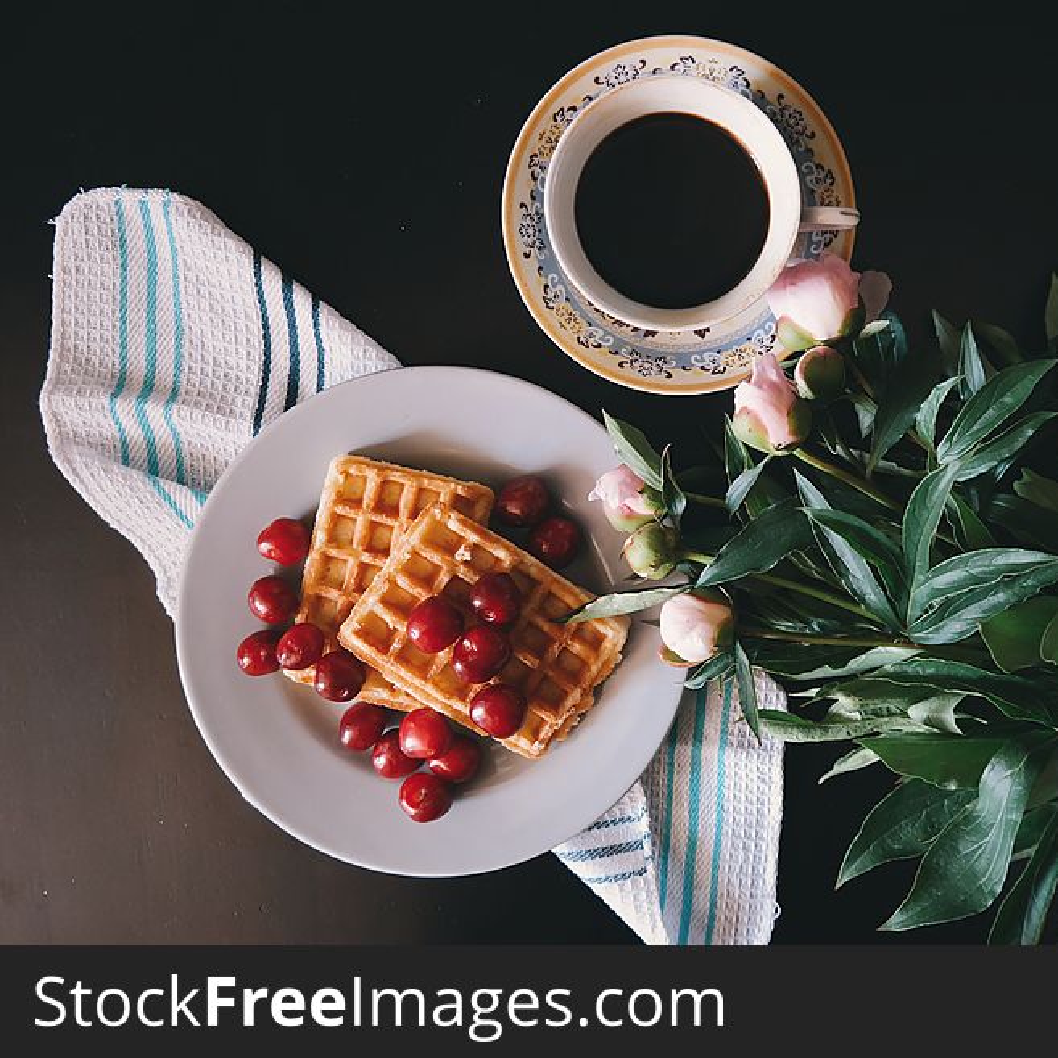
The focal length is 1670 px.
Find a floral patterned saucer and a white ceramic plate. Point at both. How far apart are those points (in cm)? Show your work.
Floral patterned saucer: pixel (615, 335), depth ≈ 69.5 cm
White ceramic plate: pixel (308, 725), depth ≈ 71.5 cm
Difference across the image ≈ 21.1 cm
Depth difference = 71.5 - 69.5 = 2.0 cm
Distance = sqrt(difference across the image^2 + depth difference^2) = sqrt(21.1^2 + 2.0^2) = 21.2 cm
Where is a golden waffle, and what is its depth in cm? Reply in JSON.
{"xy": [533, 633], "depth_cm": 70.3}
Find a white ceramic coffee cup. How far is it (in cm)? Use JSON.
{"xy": [751, 144], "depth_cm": 68.3}
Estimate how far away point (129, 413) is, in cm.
72.8
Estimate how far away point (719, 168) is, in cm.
68.5
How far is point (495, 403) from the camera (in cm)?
70.4
